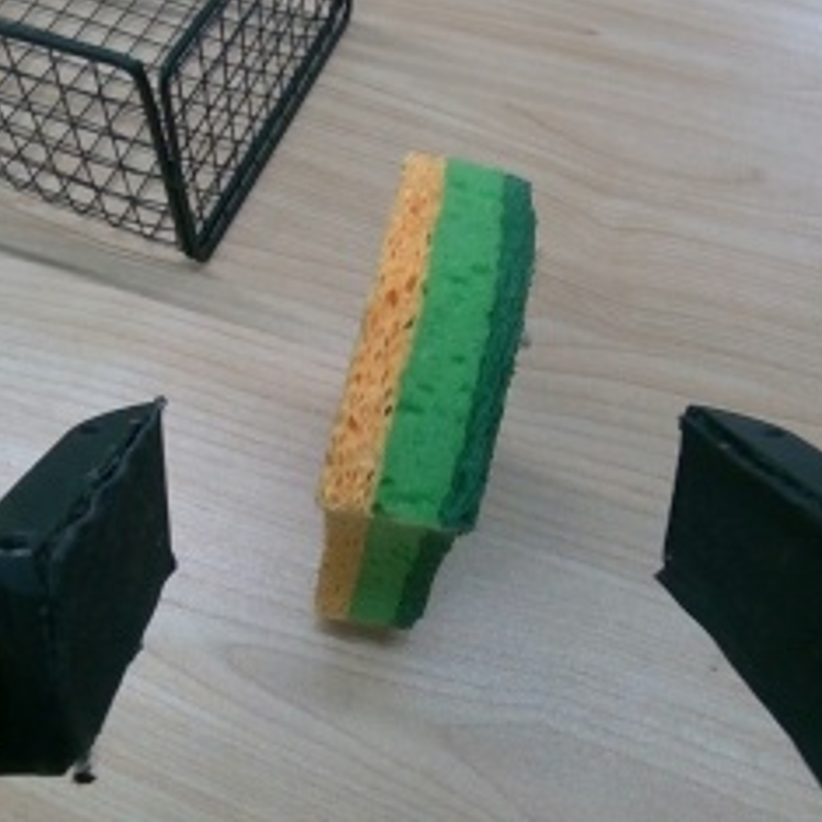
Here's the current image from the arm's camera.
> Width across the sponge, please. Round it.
Approx. 3 cm.
